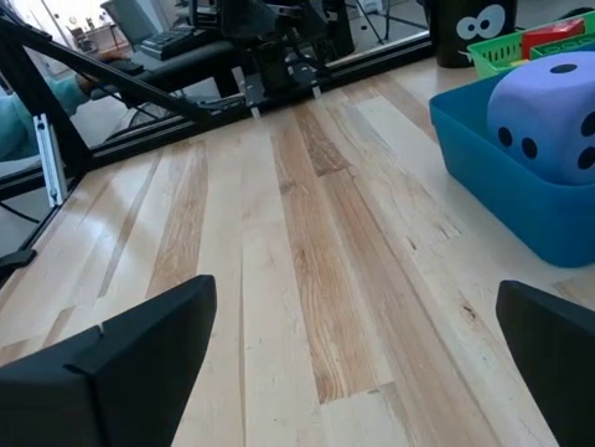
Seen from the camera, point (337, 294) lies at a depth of 28.7 cm.
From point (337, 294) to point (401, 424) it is 10.4 cm.
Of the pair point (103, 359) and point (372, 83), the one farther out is point (372, 83).
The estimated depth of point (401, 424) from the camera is 19.9 cm.
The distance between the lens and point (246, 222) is 40.7 cm.
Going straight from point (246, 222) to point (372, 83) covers 37.3 cm.
